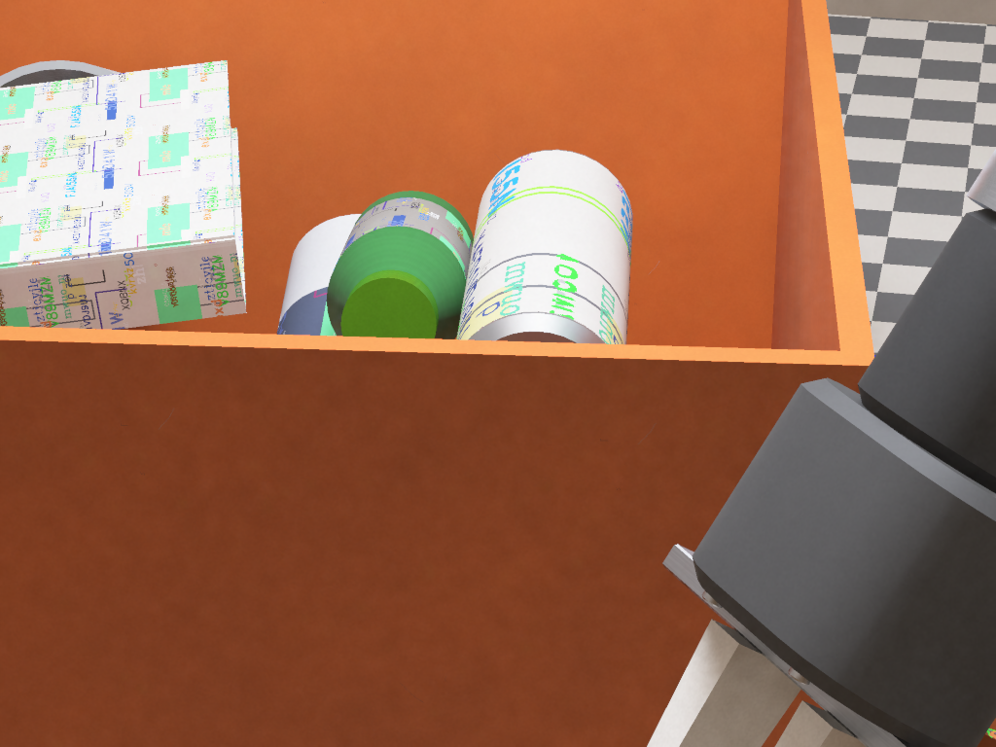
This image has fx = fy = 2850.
* **closer one (the bottle at pixel (402, 270), pixel (949, 648)):** pixel (949, 648)
* **pixel (267, 636) compared to pixel (783, 32), nearer:** pixel (267, 636)
* **pixel (839, 39) distance from viewpoint:** 162 cm
* **more remote of pixel (475, 164) and pixel (132, 698):** pixel (475, 164)
* **pixel (197, 234) observed depth:** 85 cm
